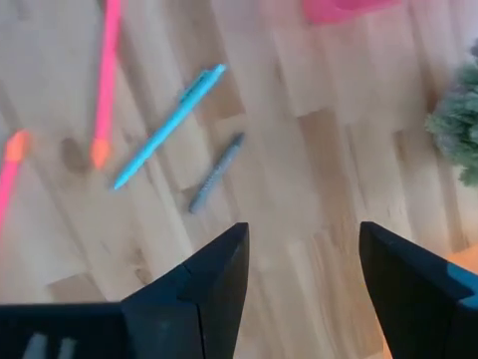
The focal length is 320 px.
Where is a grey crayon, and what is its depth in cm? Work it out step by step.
Position in the image: (233, 150)
Opposite edges: (191, 211), (243, 133)
Span in the image = √((243 − 191)² + (211 − 133)²) = 94 px
Actual span ≈ 8.8 cm
Distance = focal length × actual span ÷ span in the image = 320 × 8.8 ÷ 94 = 30.0 cm
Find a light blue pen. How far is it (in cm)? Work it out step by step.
Position in the image: (210, 76)
Opposite edges: (113, 184), (221, 64)
Span in the image = √((221 − 113)² + (184 − 64)²) = 161 px
Actual span ≈ 14.2 cm
Distance = focal length × actual span ÷ span in the image = 320 × 14.2 ÷ 161 = 28.2 cm
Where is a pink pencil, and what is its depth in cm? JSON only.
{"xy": [16, 145], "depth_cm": 25.9}
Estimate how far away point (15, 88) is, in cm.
25.5
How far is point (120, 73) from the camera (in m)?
0.269
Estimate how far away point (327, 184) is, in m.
0.325
